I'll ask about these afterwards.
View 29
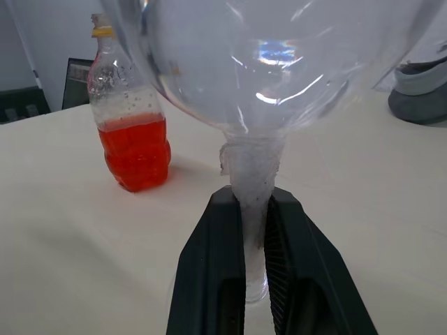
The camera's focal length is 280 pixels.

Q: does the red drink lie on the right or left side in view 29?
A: left
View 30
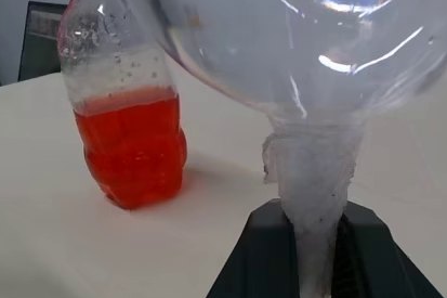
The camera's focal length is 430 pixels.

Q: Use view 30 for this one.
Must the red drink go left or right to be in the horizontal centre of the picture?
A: right
